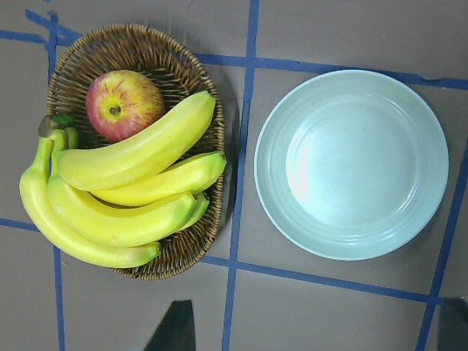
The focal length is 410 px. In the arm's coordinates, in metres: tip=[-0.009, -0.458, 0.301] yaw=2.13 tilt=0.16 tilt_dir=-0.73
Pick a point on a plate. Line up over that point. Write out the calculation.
Plate: at (352, 154)
Spot straight below the gripper: (344, 176)
Error right in the image ≈ 0.008 m
Error up in the image ≈ 0.023 m
Image right, in the arm's axes = (cos(yaw), sin(yaw)) = (cos(2.13), sin(2.13)) = (-0.531, 0.848)
Image up, in the arm's axes = (-sin(yaw), cos(yaw)) = (-0.848, -0.531)
Move = error right × image right + error up × image up = 0.008 × (-0.531, 0.848) + 0.023 × (-0.848, -0.531) = (-0.024, -0.005) m
Target = tip + move = (-0.009, -0.458) + (-0.024, -0.005) = (-0.033, -0.463) m
Length of the move = √((-0.024)² + (-0.005)²) = 0.025 m
Already lined up (within 0.02 m)? 0.025 ≥ 0.02, so no
